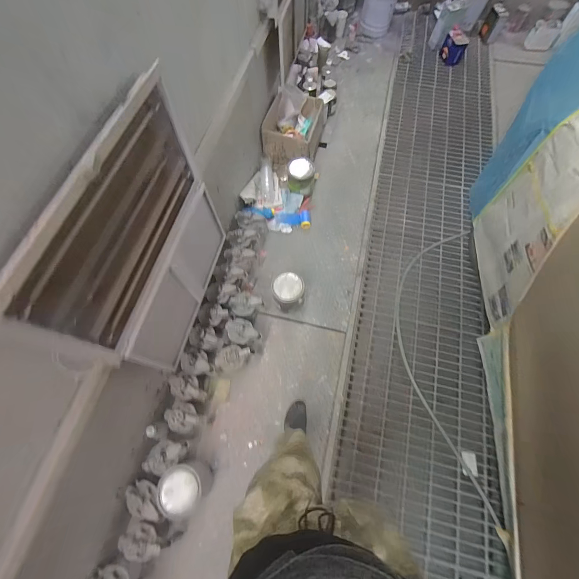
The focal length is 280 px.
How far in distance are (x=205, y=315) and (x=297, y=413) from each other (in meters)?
0.61

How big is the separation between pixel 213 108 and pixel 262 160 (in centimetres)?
69.2

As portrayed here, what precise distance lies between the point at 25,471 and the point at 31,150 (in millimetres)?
694

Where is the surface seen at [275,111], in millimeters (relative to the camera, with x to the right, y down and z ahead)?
(-90, -1109, 1742)

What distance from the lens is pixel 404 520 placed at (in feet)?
3.82

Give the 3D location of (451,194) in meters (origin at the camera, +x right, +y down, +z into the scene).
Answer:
(1.019, -0.600, 1.756)

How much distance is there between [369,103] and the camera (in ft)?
6.68

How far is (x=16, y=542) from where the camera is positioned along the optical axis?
2.070 ft

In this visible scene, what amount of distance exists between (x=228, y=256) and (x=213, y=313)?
30.8 cm

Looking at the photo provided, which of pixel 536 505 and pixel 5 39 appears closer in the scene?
pixel 5 39

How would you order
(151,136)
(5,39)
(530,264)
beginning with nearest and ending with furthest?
(5,39) → (151,136) → (530,264)

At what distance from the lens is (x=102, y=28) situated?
1.878 ft

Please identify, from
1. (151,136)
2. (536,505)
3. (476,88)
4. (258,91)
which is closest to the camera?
(151,136)

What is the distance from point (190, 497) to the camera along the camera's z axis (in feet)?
3.33

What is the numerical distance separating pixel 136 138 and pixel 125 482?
3.833 ft

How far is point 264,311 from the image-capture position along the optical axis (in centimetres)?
149.5

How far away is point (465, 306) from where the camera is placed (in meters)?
1.56

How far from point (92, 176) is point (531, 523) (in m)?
1.51

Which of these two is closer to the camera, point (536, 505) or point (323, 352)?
point (536, 505)

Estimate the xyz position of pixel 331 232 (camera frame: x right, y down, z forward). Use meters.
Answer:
(0.246, -0.338, 1.644)

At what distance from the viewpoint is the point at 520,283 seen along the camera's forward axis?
1.09 m

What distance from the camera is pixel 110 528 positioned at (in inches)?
39.11

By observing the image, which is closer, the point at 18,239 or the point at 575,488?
the point at 18,239
